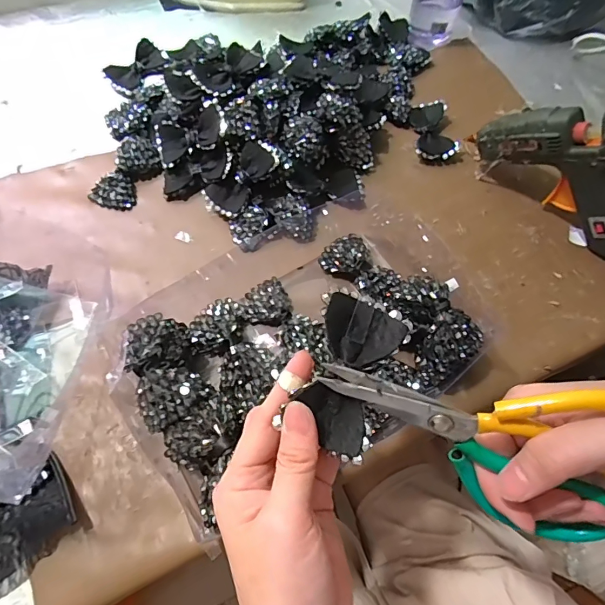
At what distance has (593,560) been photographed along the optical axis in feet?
2.967

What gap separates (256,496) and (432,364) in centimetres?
21.1

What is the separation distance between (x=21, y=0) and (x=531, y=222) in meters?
0.798

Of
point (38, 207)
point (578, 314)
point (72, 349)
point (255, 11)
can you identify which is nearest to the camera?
point (72, 349)

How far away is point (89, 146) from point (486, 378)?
0.533m

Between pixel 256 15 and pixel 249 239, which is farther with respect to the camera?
pixel 256 15

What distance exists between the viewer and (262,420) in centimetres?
23.1

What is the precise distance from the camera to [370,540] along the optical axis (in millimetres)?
523

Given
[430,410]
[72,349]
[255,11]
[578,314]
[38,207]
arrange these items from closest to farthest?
1. [430,410]
2. [72,349]
3. [578,314]
4. [38,207]
5. [255,11]

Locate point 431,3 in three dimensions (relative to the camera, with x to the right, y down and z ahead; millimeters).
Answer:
(185, -427, 600)

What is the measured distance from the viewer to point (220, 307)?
405 mm

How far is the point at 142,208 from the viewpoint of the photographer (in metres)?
0.484

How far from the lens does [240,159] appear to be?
0.473 m

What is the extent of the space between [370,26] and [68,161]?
0.452 metres

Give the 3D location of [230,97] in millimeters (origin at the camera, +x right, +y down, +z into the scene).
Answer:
(-82, -236, 484)

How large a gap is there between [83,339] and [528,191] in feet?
1.747

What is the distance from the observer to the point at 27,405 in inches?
13.38

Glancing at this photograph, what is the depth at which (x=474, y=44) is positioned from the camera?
0.627m

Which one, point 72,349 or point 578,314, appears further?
point 578,314

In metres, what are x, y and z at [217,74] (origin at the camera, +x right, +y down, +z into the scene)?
(-0.099, -0.267, 0.492)

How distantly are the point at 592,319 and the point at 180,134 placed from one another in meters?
0.489

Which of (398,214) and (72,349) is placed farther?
(398,214)

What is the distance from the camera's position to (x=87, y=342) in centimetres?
39.9
